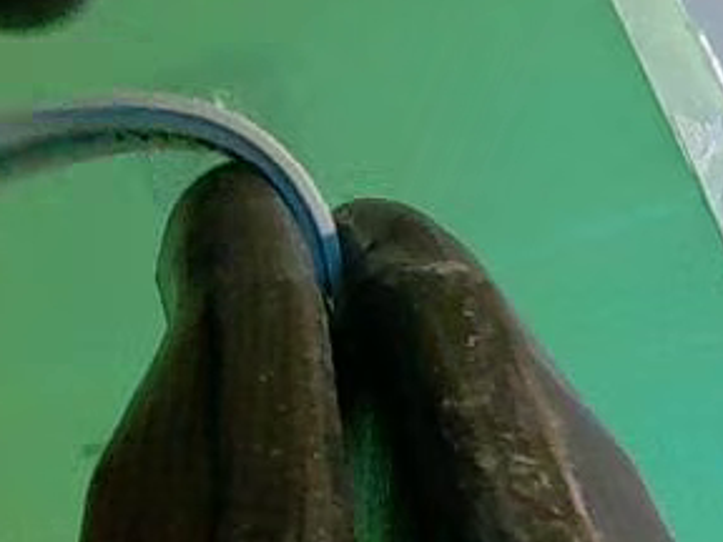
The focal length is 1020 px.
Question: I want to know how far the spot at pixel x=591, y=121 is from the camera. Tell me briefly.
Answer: The depth of the spot at pixel x=591, y=121 is 35.7 cm.

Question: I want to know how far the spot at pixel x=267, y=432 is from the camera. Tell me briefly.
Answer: The depth of the spot at pixel x=267, y=432 is 6.3 cm.

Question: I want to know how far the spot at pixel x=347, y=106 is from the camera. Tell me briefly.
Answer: The depth of the spot at pixel x=347, y=106 is 36.1 cm.

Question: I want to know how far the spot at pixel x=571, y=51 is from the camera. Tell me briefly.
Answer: The depth of the spot at pixel x=571, y=51 is 36.7 cm.

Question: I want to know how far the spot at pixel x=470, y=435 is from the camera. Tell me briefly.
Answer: The depth of the spot at pixel x=470, y=435 is 6.5 cm.

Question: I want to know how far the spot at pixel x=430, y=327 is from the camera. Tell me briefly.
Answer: The depth of the spot at pixel x=430, y=327 is 7.2 cm.

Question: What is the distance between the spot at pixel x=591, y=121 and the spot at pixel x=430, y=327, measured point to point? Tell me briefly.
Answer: Straight-line distance, the spot at pixel x=591, y=121 to the spot at pixel x=430, y=327: 29.9 cm.

